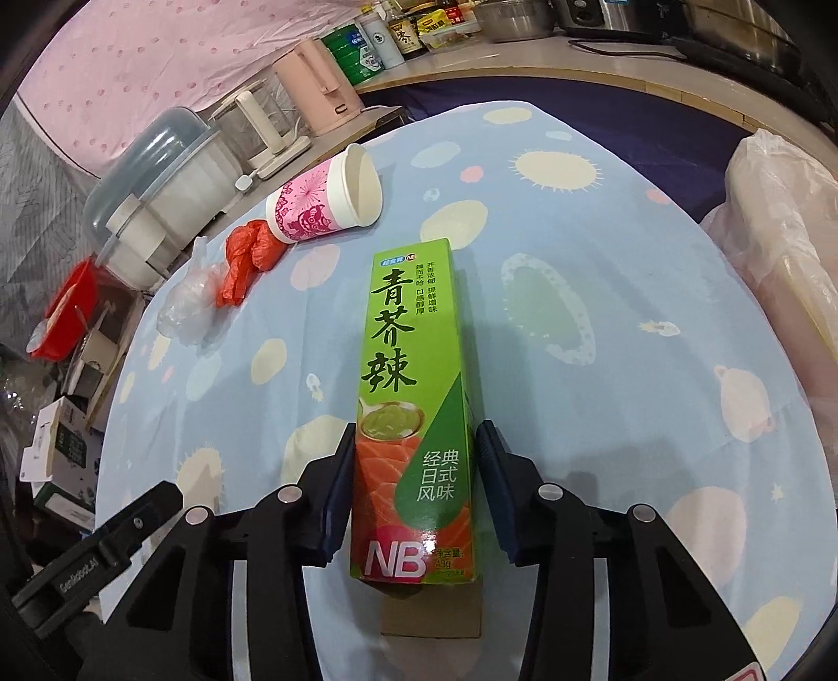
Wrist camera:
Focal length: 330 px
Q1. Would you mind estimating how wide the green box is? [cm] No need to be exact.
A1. Maybe 4 cm.

